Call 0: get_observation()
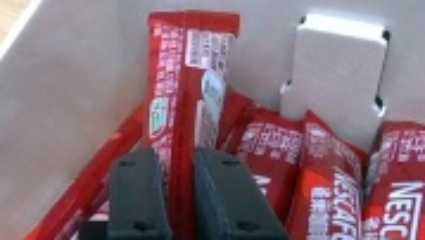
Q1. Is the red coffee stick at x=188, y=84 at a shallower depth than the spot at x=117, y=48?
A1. Yes.

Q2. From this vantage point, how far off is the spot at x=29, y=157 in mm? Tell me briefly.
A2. The spot at x=29, y=157 sits about 136 mm away.

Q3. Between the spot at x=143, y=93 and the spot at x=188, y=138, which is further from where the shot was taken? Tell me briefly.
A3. I think the spot at x=143, y=93.

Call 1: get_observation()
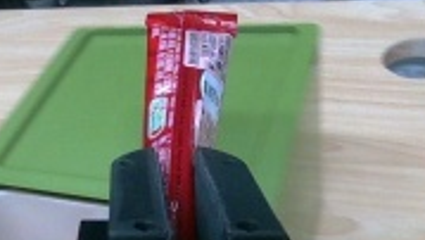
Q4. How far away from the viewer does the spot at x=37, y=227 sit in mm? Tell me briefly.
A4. Somewhere near 234 mm.

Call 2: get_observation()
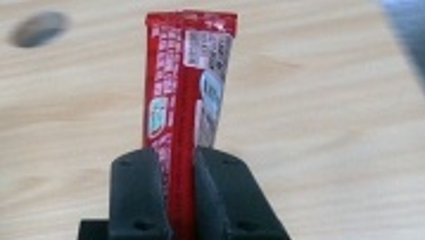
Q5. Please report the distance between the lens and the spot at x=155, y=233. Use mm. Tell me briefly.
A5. Close to 74 mm.

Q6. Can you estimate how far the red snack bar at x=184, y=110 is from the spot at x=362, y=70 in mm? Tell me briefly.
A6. Best guess: 239 mm.

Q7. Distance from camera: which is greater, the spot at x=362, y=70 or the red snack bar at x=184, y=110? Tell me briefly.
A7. The spot at x=362, y=70, it's more distant.

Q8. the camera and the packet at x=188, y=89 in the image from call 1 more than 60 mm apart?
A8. Yes.

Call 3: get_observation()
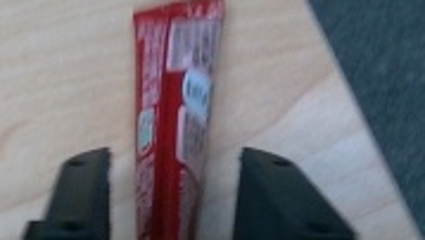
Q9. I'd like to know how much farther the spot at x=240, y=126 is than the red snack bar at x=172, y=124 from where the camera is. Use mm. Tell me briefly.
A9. That's about 25 mm.

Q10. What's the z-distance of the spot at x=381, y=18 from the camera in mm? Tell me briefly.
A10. 937 mm.

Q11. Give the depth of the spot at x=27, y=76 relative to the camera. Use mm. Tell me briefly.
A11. I'd say 154 mm.

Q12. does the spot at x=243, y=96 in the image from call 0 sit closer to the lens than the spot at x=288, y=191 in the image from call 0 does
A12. No.

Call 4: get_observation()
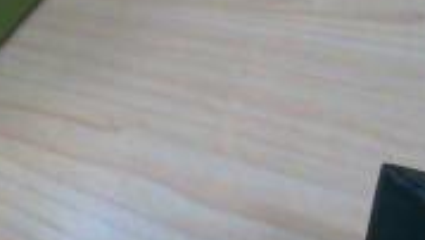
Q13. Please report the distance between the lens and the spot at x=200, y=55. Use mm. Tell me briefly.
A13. 206 mm from the camera.

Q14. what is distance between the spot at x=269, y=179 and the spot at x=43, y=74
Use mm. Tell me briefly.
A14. 97 mm or so.

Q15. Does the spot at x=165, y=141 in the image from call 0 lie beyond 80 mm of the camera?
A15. Yes.

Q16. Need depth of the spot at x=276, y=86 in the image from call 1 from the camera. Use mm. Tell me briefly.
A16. Close to 235 mm.

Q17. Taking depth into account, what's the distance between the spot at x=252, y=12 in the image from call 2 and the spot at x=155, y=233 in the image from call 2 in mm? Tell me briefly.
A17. Best guess: 329 mm.

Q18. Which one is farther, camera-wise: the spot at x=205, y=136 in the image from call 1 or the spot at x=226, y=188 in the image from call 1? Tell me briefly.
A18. The spot at x=205, y=136 in the image from call 1 is the more distant one.

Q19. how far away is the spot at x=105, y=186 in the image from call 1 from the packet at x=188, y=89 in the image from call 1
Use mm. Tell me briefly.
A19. 100 mm

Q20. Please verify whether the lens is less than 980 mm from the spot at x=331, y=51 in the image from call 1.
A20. Yes.

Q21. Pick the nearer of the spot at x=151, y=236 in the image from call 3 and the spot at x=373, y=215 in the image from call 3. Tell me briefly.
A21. That's the spot at x=151, y=236 in the image from call 3.

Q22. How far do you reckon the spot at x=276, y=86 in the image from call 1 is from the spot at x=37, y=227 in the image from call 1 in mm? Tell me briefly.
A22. Looks like 128 mm.

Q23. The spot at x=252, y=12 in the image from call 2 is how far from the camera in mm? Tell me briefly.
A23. It's roughly 388 mm from the lens.

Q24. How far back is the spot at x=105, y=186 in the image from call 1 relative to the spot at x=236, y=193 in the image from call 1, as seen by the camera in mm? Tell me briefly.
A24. Around 112 mm, I think.

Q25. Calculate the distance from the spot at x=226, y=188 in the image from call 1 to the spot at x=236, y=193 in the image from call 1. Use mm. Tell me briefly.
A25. Roughly 2 mm.

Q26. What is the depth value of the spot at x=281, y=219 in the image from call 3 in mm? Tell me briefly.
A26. 79 mm from the camera.

